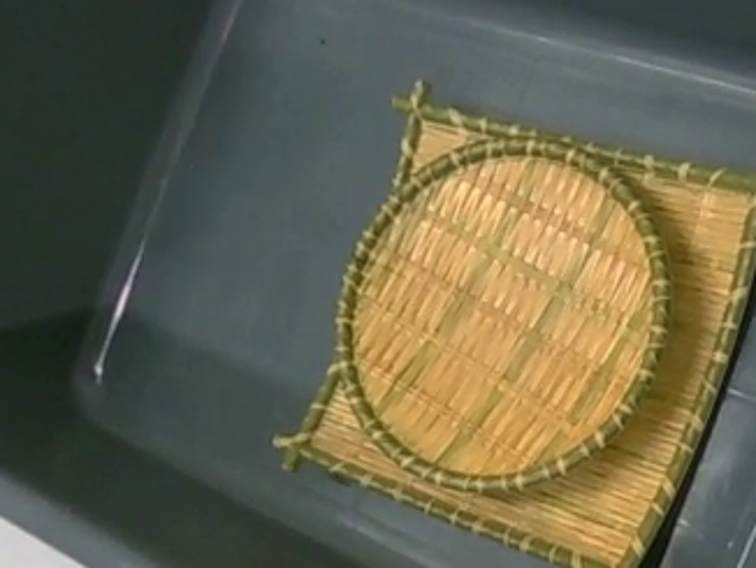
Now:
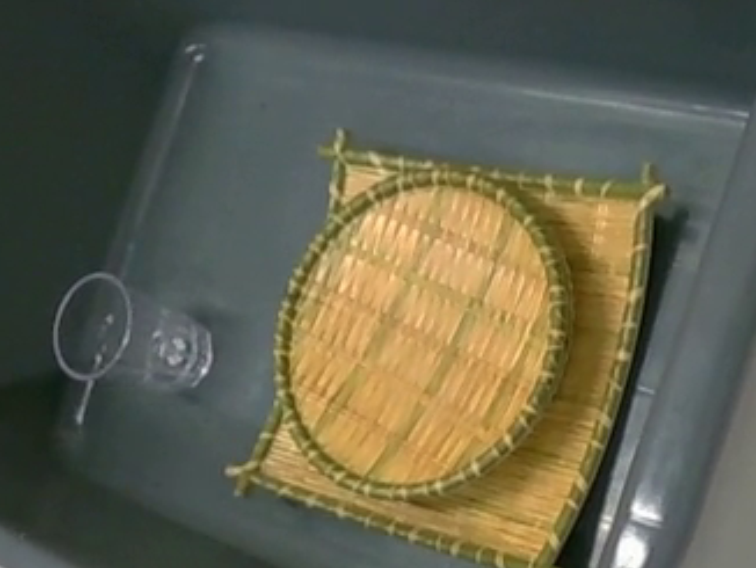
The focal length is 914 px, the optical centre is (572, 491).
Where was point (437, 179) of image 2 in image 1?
[531, 149]
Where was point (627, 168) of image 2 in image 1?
[736, 156]
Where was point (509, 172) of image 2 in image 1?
[605, 148]
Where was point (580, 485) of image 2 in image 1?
[667, 490]
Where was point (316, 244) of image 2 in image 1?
[389, 206]
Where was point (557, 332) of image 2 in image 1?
[660, 329]
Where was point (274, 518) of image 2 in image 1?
[325, 495]
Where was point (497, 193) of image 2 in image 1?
[600, 172]
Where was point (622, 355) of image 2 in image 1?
[719, 357]
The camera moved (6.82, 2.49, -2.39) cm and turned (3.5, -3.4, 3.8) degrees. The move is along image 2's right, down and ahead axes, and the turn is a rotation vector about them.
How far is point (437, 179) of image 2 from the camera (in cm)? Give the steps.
Same point in image 1: (531, 149)
Lens distortion: small
With the camera's turn undone = (531, 149) rotated by (-3.5, 3.4, -3.8) degrees = (565, 213)
Shift in x = 565 − 437 = 128 px
Pixels from centre = 565 − 572 = -7 px
Depth = (focal length × move right − pixels from centre × move ahead) ÷ shift = (914 × 6.82 − (-7) × (-2.39)) ÷ 128 = (6233.48 − 16.73) ÷ 128 = 6216.75 ÷ 128 = 48.6 cm
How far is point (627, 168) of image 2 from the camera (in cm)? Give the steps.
Same point in image 1: (736, 156)
Lens distortion: small
With the camera's turn undone = (736, 156) rotated by (-3.5, 3.4, -3.8) degrees = (768, 203)
Shift in x = 768 − 627 = 141 px
Pixels from centre = 768 − 572 = 196 px
Depth = (focal length × move right − pixels from centre × move ahead) ÷ shift = (914 × 6.82 − 196 × (-2.39)) ÷ 141 = (6233.48 − (-468.44)) ÷ 141 = 6701.92 ÷ 141 = 47.5 cm
